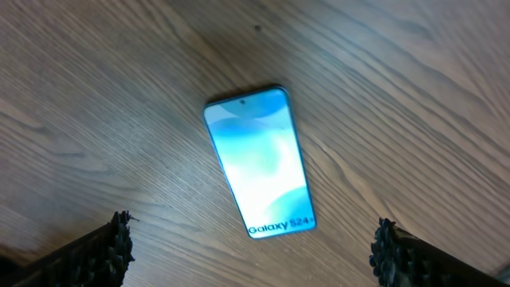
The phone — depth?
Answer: About 22.3 centimeters
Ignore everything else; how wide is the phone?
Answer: About 7.4 centimeters
